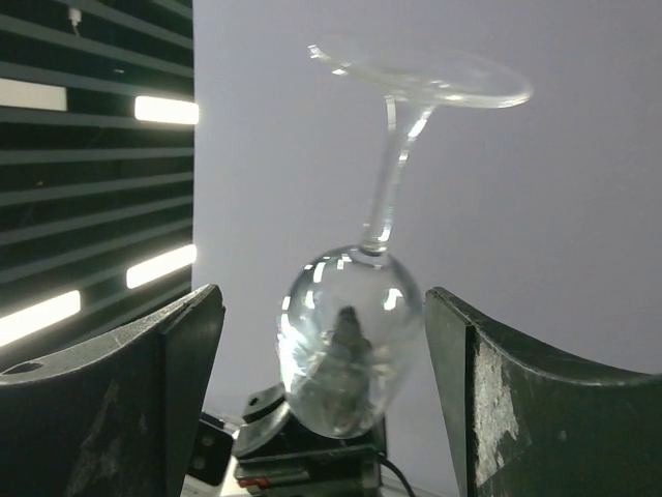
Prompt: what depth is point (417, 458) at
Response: approx. 65.4 cm

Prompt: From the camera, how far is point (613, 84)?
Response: approx. 42.6 cm

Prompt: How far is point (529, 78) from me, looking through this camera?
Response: approx. 44.8 cm

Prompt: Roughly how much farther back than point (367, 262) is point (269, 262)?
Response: approx. 47.2 cm

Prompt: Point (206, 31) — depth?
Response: approx. 56.4 cm

